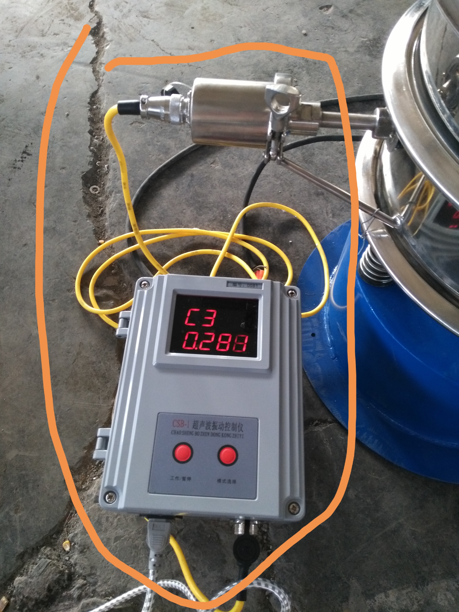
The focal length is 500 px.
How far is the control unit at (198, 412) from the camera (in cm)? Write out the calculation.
Opposite edges: (198, 275), (198, 516)
True span ≈ 30.2 cm
Span in pixels = 516 - 275 = 241 px
Depth = focal length * true span / span in pixels = 500 * 30.2 / 241 = 62.7 cm
